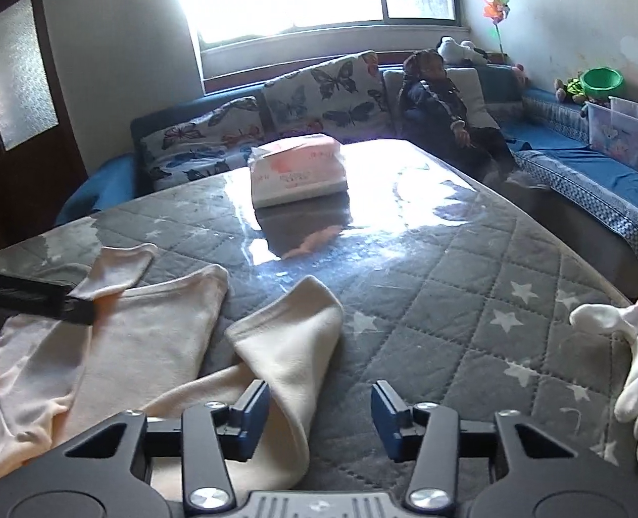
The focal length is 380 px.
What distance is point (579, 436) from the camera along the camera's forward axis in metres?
0.147

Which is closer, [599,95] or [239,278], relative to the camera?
[239,278]

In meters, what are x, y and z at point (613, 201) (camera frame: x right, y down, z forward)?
(1.041, -0.238, 1.021)

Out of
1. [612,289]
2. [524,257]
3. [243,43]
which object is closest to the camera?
[612,289]

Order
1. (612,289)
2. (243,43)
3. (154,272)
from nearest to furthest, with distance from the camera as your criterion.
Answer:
(612,289)
(154,272)
(243,43)

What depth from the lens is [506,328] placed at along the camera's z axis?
0.737 feet

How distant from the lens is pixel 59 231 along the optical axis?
54.7 centimetres

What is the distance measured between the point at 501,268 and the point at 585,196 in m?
1.205

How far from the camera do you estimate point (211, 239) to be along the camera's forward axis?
39.6cm

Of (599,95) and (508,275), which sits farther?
(599,95)

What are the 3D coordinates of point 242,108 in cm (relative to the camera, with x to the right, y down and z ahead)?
(-36.6, -73.1, 168.6)

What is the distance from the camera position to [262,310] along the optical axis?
9.70 inches

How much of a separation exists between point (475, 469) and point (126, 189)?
5.295ft

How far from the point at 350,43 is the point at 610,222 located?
2.077m

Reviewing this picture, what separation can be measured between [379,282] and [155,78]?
6.349 feet

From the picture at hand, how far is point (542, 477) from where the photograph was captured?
5.0cm

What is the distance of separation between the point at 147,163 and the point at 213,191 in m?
1.346

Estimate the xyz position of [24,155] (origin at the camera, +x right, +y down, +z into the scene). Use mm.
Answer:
(-1836, -710, 1757)

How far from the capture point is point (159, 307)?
0.951 ft

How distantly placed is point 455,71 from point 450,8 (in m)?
1.264

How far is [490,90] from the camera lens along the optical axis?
1923mm

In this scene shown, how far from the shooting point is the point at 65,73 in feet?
4.912

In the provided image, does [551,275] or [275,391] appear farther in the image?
[551,275]
